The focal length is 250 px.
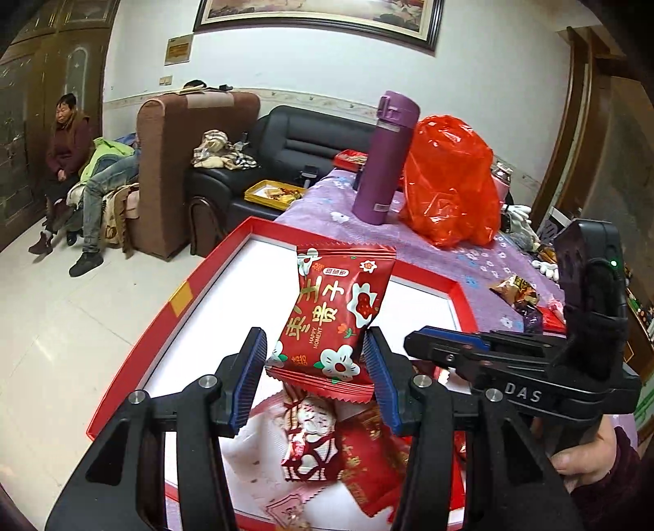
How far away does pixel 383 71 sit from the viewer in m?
1.320

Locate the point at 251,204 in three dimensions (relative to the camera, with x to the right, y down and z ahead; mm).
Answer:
(-302, -304, 1159)

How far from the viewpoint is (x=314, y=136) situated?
4.764 ft

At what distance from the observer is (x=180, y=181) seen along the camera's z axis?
112.9 cm

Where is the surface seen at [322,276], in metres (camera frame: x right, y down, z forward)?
(0.004, 0.004, 0.123)

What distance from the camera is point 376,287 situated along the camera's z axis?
115 mm

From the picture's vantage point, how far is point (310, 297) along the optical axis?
12.0 centimetres

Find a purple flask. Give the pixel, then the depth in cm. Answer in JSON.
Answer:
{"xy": [386, 159], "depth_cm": 35.6}

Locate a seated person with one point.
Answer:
(66,135)

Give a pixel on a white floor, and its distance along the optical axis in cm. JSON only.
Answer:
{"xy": [102, 326], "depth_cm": 85.9}

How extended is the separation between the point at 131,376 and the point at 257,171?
140.5cm

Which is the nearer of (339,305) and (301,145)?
(339,305)

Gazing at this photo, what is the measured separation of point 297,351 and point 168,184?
4.196 feet

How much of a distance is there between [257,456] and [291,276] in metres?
0.177

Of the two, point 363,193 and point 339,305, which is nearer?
point 339,305

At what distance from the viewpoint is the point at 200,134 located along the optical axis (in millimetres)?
1102

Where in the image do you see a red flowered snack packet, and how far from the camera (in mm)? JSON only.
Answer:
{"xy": [333, 306], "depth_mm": 112}

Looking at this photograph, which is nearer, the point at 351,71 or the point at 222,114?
the point at 222,114

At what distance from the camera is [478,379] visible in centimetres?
9.7

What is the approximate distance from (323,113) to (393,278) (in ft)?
5.332

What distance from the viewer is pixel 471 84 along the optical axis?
1186 millimetres

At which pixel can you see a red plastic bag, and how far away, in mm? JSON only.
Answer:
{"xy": [450, 188], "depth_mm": 398}
